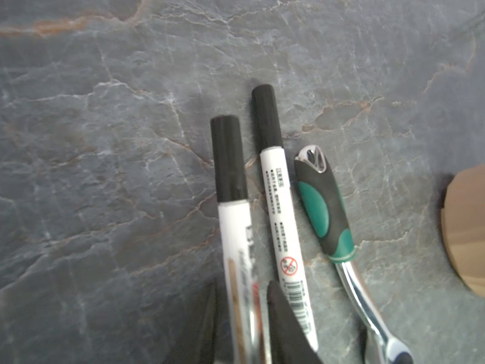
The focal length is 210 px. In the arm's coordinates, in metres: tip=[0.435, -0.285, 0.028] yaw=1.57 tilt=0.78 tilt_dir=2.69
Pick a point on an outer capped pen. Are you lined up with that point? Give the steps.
Outer capped pen: at (232, 227)
Spot straight below the gripper: (235, 295)
Error right in the image ~ -0.005 m
Error up in the image ~ 0.029 m
Image right, in the arm's axes = (cos(yaw), sin(yaw)) = (cos(1.57), sin(1.57)) = (0.001, 1.000)
Image up, in the arm's axes = (-sin(yaw), cos(yaw)) = (-1.000, 0.001)
Move = error right * image right + error up * image up = -0.005 * (0.001, 1.000) + 0.029 * (-1.000, 0.001) = (-0.029, -0.005) m
Goal = tip + move = (0.435, -0.285) + (-0.029, -0.005) = (0.406, -0.290) m
Distance to move = sqrt((-0.029)**2 + (-0.005)**2) = 0.029 m
Lined up (within 0.02 m)? 0.029 >= 0.02, so no
